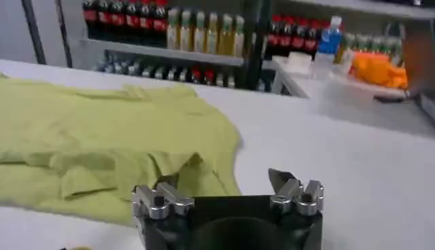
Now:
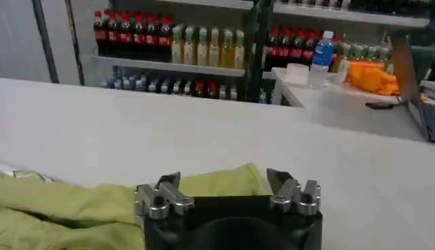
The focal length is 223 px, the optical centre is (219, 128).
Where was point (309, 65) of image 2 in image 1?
[313, 54]
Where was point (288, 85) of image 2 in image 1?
[290, 74]
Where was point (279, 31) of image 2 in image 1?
[280, 19]
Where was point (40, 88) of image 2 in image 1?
[15, 68]
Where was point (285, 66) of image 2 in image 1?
[287, 55]
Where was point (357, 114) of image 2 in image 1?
[365, 107]
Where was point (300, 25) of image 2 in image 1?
[303, 13]
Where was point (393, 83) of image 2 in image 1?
[400, 76]
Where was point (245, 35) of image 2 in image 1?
[244, 22]
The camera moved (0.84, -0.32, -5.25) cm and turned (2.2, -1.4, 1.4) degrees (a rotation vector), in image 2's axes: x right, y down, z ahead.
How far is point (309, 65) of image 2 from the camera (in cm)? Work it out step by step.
In image 1: (313, 54)
Lens distortion: small
Without the rotation = (313, 54) rotated by (-2.2, 1.4, -1.4) degrees = (317, 60)
Disparity in x = 317 - 309 = 8 px, too small to triangulate
Depth by eye ≈ 133.0 cm
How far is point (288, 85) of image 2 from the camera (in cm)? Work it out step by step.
In image 1: (290, 74)
Lens distortion: small
Without the rotation = (290, 74) rotated by (-2.2, 1.4, -1.4) degrees = (294, 81)
Disparity in x = 294 - 288 = 6 px, too small to triangulate
Depth by eye ≈ 86.7 cm
